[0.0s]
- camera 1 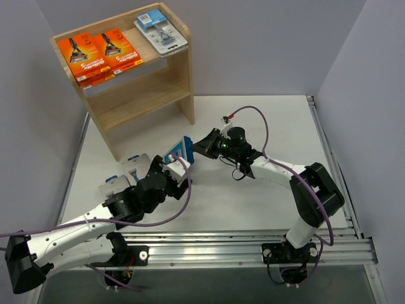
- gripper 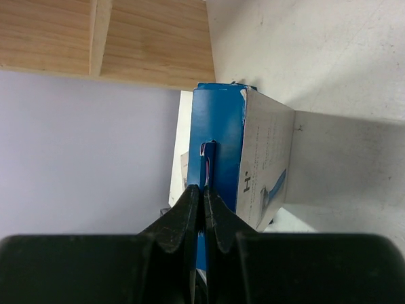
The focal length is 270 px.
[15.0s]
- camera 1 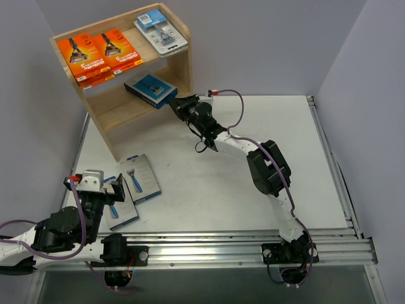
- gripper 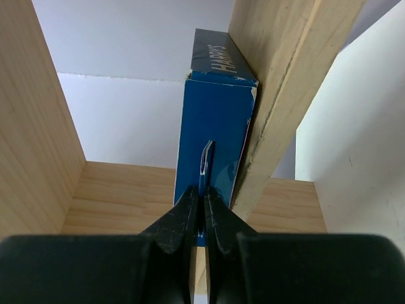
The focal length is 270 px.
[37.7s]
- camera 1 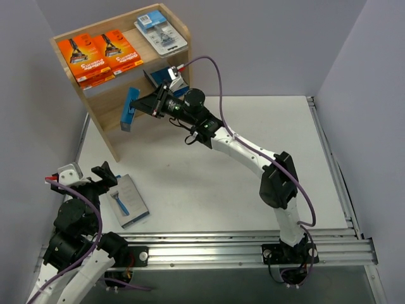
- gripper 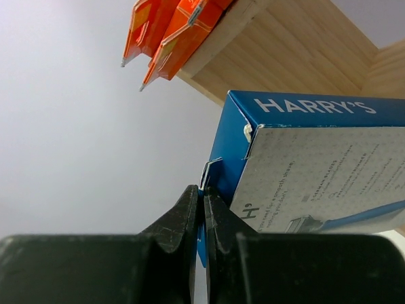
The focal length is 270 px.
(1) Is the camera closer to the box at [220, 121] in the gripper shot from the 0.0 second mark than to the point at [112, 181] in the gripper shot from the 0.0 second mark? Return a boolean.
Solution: true
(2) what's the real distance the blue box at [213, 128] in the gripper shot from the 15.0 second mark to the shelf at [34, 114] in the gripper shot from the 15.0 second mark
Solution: 9.7 inches
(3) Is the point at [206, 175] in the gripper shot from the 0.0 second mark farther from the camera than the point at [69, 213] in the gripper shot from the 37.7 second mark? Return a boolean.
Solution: false
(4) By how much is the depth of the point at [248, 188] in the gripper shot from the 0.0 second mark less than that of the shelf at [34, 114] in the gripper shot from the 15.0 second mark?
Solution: 4.7 inches
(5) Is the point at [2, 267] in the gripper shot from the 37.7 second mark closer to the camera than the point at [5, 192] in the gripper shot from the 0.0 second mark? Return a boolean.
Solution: true
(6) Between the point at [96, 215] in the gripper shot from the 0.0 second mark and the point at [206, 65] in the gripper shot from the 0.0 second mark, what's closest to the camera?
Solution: the point at [206, 65] in the gripper shot from the 0.0 second mark
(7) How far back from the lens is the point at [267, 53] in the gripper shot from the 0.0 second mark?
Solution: 14.0 inches
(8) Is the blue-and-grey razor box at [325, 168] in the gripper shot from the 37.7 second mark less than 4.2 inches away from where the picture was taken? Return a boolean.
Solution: false
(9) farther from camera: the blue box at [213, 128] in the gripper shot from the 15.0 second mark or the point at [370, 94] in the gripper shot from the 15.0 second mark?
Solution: the point at [370, 94] in the gripper shot from the 15.0 second mark
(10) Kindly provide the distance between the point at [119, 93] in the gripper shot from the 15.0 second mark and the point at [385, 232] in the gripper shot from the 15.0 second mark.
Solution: 21.8 inches
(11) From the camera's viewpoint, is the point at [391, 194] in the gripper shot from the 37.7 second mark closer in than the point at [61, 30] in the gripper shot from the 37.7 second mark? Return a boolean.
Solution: true
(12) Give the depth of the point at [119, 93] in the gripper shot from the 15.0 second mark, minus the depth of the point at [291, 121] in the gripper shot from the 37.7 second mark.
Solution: 19.6 inches
